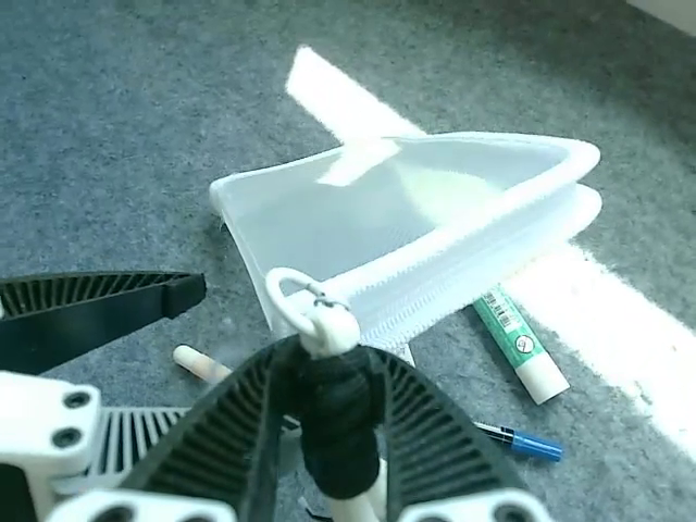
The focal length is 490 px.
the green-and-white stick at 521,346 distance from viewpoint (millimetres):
263
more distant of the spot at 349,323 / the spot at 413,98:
spot at 413,98
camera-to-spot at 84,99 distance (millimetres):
384
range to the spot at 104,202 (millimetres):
340
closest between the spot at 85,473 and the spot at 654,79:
spot at 85,473
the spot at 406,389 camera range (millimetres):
106
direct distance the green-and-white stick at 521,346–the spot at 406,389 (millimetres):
176
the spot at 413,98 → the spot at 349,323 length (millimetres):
295
